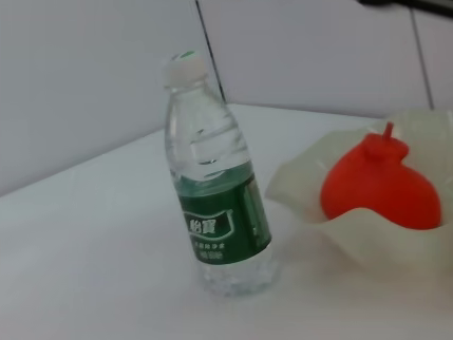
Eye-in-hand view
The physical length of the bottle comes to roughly 179 mm.
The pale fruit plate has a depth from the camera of 429 mm.
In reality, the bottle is 58 mm wide.
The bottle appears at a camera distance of 449 mm.
